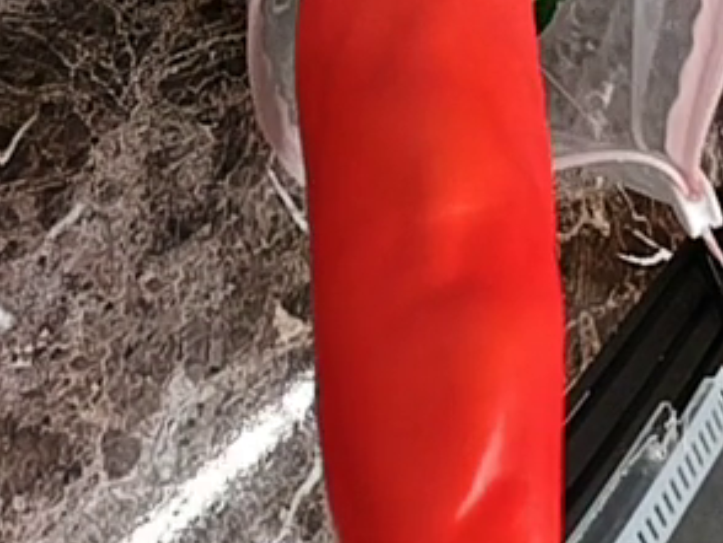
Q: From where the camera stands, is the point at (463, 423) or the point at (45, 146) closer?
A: the point at (463, 423)
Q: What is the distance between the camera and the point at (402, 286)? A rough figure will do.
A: 4 inches
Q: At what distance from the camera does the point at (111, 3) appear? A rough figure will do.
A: 12 inches
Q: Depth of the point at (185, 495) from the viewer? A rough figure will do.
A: 12 inches
